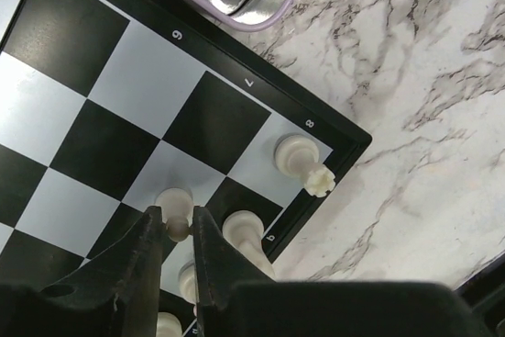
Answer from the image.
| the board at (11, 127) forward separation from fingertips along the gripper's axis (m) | 0.02 |
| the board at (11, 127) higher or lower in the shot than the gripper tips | higher |
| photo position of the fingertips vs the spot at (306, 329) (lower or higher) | higher |
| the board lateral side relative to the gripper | left |
